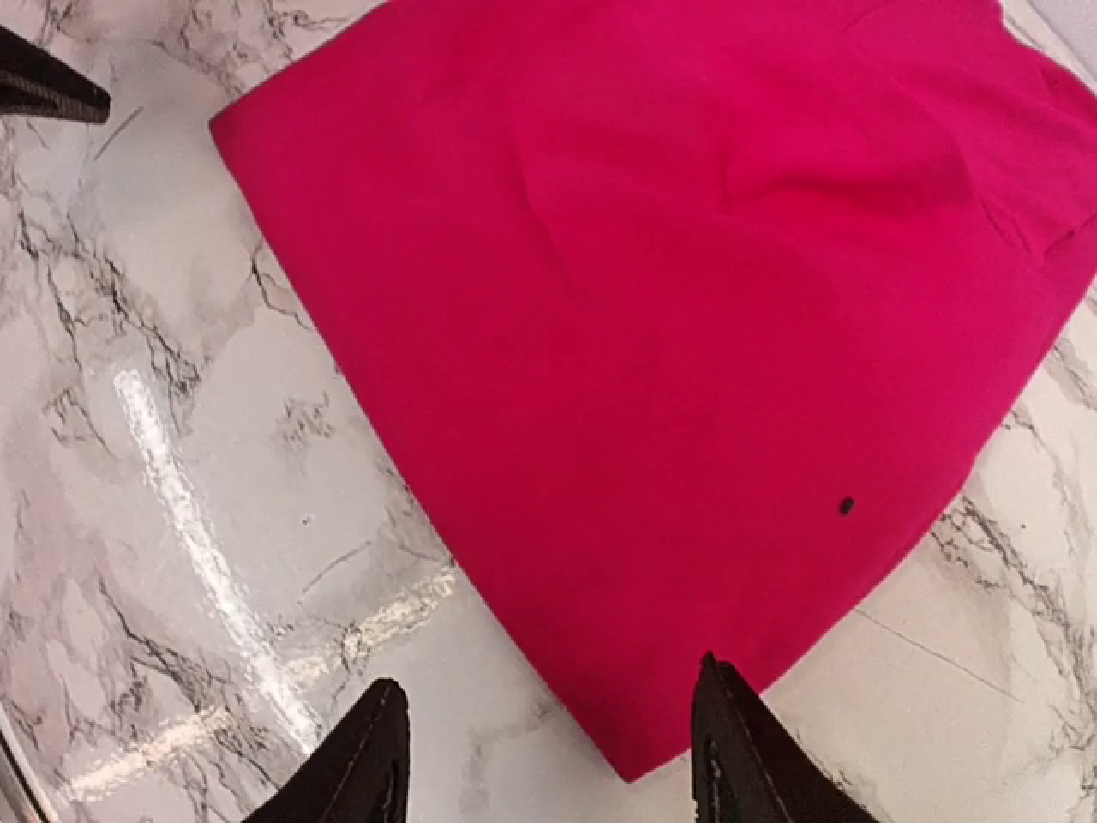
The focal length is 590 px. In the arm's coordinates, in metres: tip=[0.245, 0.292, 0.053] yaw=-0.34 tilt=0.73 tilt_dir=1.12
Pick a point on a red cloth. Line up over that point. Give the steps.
Red cloth: pixel (664, 278)
Going straight down, the gripper lands at: (520, 665)
Gap right in the picture ≈ 0.039 m
Gap up in the picture ≈ 0.100 m
Picture right, in the arm's axes = (cos(yaw), sin(yaw)) = (cos(-0.34), sin(-0.34)) = (0.943, -0.333)
Picture up, in the arm's axes = (-sin(yaw), cos(yaw)) = (0.333, 0.943)
Move = gap right * picture right + gap up * picture up = 0.039 * (0.943, -0.333) + 0.100 * (0.333, 0.943) = (0.070, 0.081) m
New position = tip + move = (0.245, 0.292) + (0.070, 0.081) = (0.315, 0.373) m
Distance to move = sqrt(0.070^2 + 0.081^2) = 0.107 m
Already lined up (within 0.02 m)? 0.107 >= 0.02, so no
